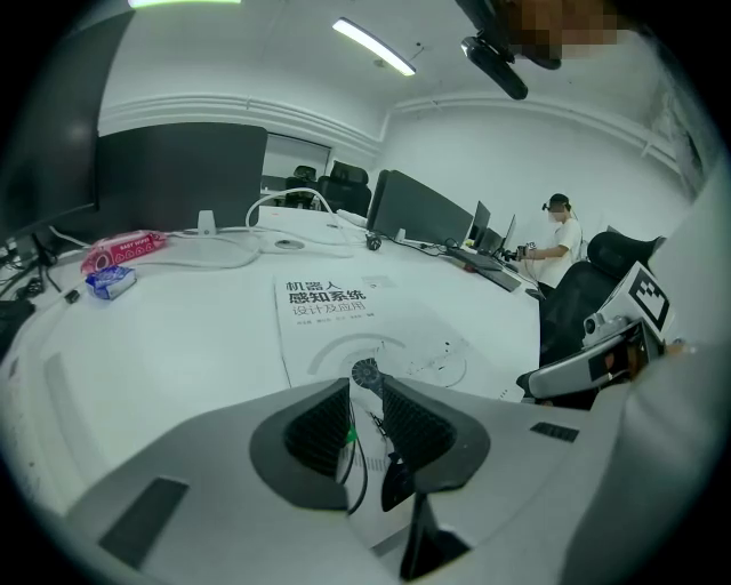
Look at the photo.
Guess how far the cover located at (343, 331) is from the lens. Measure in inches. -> 6in.
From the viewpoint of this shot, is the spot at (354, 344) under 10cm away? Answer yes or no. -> No.
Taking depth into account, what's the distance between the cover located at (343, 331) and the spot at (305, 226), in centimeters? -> 51cm.
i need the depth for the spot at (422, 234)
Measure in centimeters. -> 77cm.
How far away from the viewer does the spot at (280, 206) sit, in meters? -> 2.38m.
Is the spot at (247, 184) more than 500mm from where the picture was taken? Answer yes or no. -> No.
